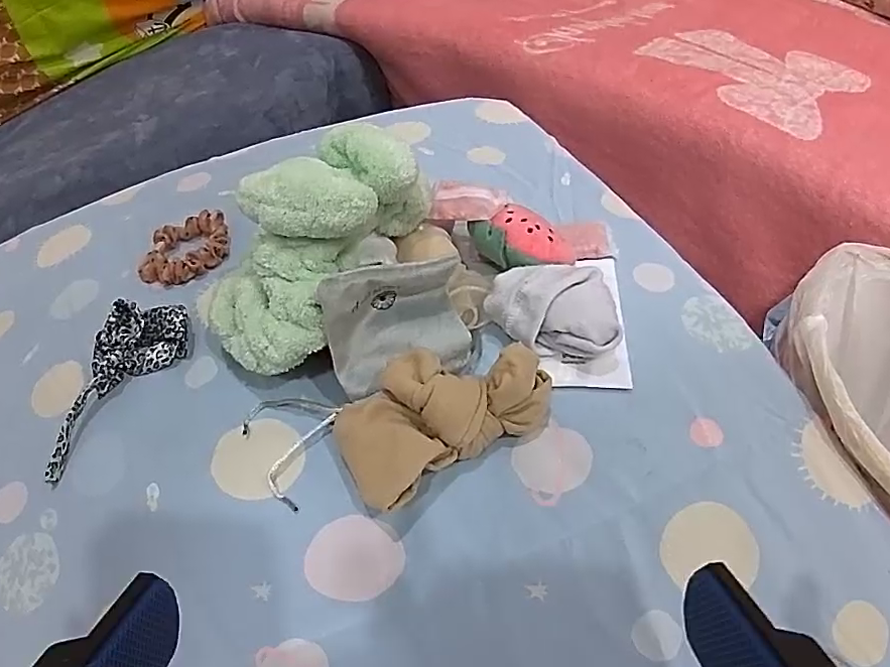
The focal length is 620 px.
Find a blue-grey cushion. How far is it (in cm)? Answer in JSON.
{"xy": [225, 88], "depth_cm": 73.1}
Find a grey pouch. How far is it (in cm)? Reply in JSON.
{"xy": [382, 311], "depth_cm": 31.9}
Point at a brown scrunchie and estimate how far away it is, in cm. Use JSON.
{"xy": [209, 229], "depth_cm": 45.2}
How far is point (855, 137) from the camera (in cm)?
44.4
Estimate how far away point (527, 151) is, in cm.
51.5
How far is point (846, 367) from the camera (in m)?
0.44
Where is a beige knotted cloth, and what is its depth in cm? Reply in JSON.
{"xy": [426, 420], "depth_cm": 29.5}
